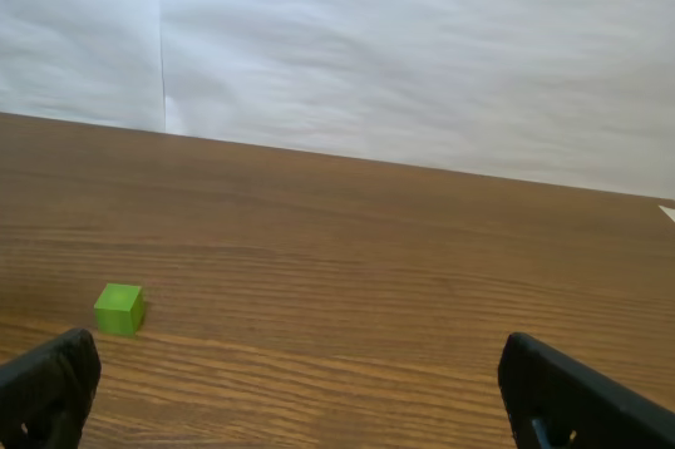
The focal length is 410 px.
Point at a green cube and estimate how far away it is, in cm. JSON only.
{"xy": [118, 305], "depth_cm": 30.2}
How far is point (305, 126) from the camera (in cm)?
61.9
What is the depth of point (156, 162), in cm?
55.2
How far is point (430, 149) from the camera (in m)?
0.63
